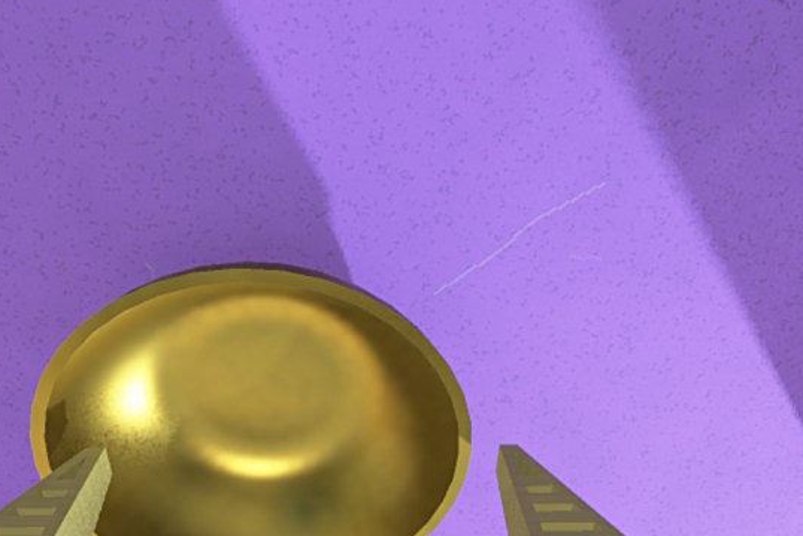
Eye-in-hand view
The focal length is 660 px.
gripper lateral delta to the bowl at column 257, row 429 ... left by 1.5 centimeters
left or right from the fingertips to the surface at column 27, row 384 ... left
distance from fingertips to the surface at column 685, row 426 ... 11.6 centimeters
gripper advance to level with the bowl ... 2.6 centimeters
